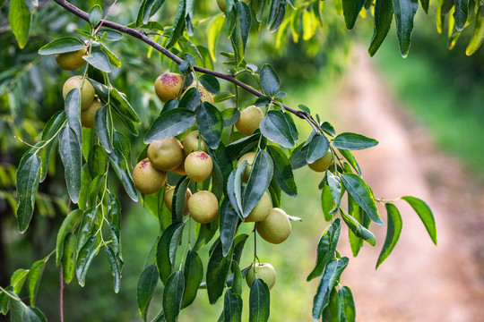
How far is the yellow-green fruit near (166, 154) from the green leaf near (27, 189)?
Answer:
~4.4 inches
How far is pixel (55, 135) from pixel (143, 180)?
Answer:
~3.2 inches
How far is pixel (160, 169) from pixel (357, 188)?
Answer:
~6.3 inches
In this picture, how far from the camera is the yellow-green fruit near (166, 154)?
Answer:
It's 23.3 inches away.
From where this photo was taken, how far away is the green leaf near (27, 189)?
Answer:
Maybe 22.5 inches.
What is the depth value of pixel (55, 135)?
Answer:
Approximately 22.7 inches.
